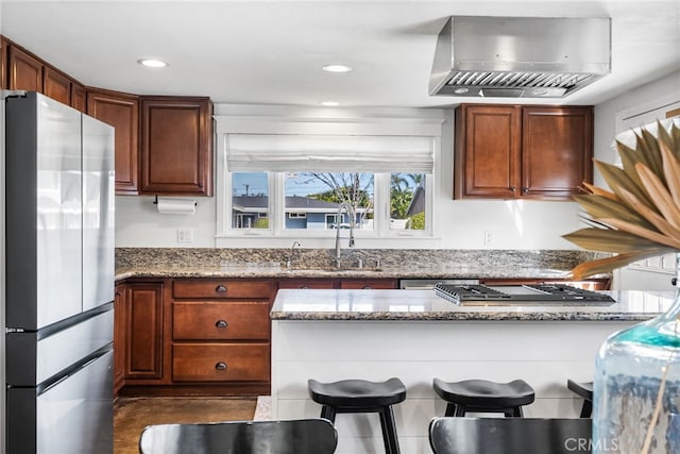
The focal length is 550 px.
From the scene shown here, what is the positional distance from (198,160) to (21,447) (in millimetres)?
2428

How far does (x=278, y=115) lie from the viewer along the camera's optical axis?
14.3 ft

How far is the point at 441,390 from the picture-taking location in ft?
6.52

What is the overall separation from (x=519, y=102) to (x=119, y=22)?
2863mm

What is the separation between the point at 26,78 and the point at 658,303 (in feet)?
10.9

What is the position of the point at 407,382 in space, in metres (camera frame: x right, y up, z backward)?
(0.27, -0.62, -2.17)

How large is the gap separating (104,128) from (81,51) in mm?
712

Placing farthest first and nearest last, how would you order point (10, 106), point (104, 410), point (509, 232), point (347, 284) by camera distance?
point (509, 232) > point (347, 284) > point (104, 410) > point (10, 106)

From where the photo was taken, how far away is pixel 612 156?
394cm

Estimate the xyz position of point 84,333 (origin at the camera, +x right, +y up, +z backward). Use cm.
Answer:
(-111, -46, -237)

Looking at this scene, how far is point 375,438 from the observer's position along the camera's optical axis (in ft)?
7.12

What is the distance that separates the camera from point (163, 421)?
11.0ft

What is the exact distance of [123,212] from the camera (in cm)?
435

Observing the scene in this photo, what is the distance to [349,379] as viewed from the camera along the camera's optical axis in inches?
85.7

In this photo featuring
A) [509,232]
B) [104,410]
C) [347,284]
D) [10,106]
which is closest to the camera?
[10,106]

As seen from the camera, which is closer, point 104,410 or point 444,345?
point 444,345

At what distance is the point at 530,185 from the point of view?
4.22 m

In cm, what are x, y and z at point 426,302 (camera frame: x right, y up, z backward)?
(37, -32, -235)

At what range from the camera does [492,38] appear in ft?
7.70

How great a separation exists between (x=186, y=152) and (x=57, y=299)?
2091 millimetres

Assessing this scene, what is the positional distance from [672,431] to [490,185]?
11.9ft

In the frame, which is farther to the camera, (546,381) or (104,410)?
(104,410)

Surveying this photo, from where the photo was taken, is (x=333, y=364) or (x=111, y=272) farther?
(x=111, y=272)
